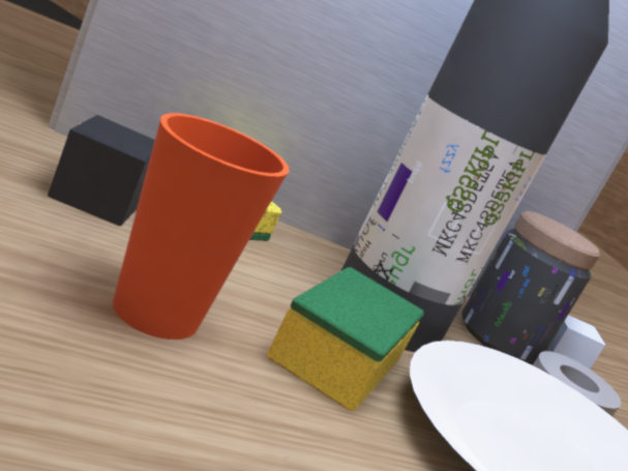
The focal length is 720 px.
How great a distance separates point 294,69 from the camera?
56.4 centimetres

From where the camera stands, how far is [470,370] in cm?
46.7

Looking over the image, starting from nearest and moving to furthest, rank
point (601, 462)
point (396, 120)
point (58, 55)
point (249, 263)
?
point (601, 462)
point (249, 263)
point (396, 120)
point (58, 55)

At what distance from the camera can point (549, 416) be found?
18.41 inches

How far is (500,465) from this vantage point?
39.2 centimetres

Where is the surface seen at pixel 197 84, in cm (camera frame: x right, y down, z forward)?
(-9.1, -11.8, 56.6)

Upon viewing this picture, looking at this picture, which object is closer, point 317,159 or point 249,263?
point 249,263

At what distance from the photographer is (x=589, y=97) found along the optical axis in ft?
1.902

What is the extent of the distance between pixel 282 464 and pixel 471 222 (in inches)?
8.01

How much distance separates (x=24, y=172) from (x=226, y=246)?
0.201m

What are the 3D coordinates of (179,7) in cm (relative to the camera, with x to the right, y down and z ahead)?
(-10.1, -17.1, 54.5)

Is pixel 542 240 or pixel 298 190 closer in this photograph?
pixel 542 240

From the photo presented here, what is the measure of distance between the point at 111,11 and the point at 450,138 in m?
0.278

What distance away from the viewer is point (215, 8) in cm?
54.6

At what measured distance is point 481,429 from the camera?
421 millimetres

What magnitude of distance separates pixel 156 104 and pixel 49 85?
165 millimetres

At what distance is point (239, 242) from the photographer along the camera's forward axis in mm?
362
